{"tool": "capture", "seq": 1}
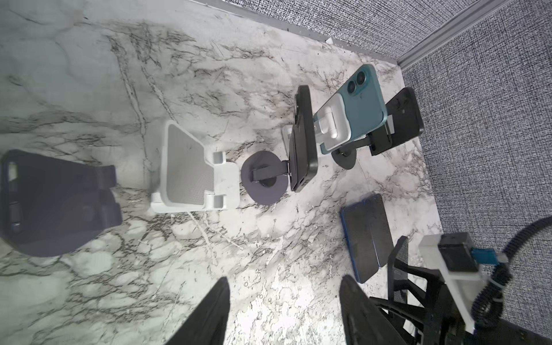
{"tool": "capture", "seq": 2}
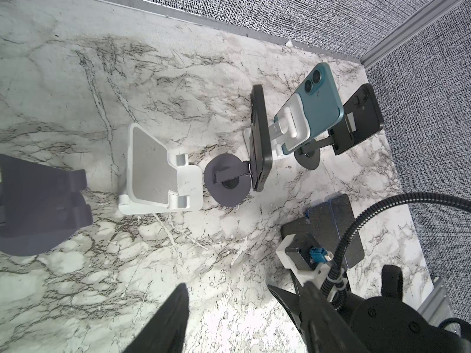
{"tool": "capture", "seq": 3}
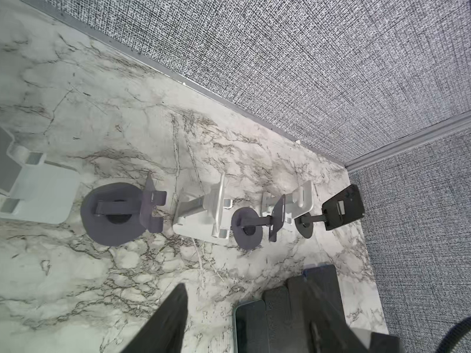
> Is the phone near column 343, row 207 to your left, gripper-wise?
No
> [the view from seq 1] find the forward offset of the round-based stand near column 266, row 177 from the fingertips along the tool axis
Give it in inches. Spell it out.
Eight inches
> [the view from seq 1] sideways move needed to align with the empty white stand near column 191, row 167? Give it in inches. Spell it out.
Left: three inches
